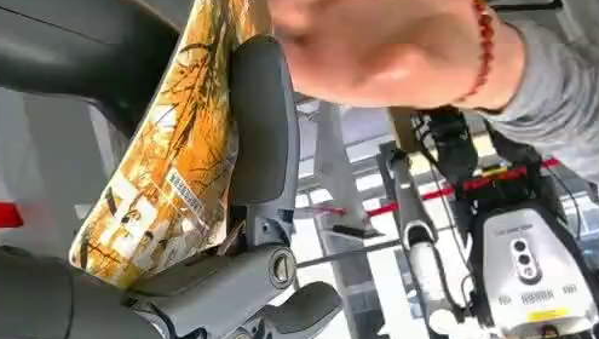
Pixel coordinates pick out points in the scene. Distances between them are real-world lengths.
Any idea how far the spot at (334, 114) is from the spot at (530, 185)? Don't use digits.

one hundred sixty-eight centimetres

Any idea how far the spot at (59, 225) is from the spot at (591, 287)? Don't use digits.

one hundred forty-seven centimetres

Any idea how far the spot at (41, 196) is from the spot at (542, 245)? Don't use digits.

one hundred forty centimetres

